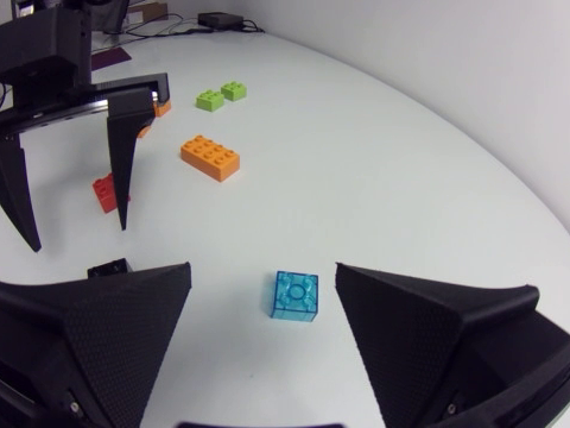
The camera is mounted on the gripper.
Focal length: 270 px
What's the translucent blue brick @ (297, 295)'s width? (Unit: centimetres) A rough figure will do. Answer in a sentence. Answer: Measured across, the translucent blue brick @ (297, 295) comes to 3 centimetres.
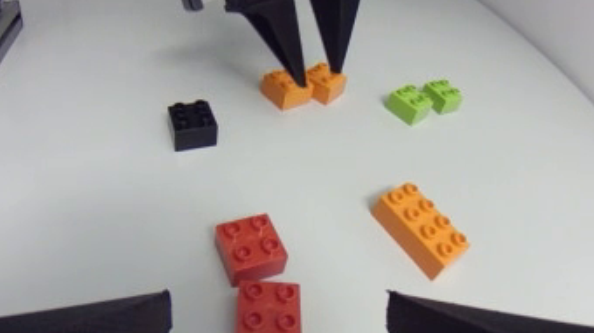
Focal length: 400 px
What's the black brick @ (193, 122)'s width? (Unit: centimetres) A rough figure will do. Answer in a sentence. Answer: Measured across, the black brick @ (193, 122) comes to 3 centimetres.
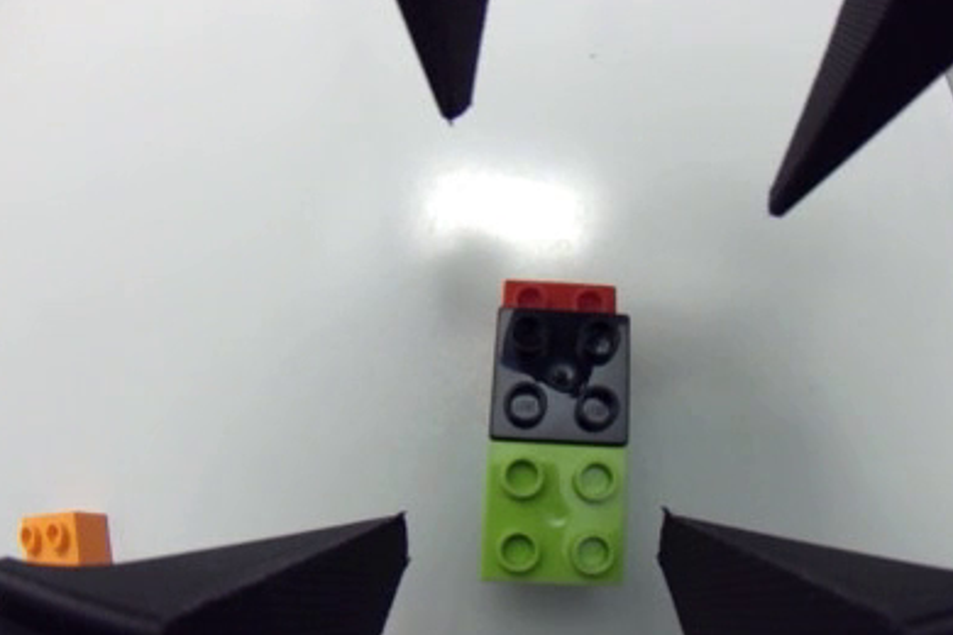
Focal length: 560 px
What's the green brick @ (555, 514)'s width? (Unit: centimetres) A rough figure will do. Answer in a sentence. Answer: Measured across, the green brick @ (555, 514) comes to 3 centimetres.
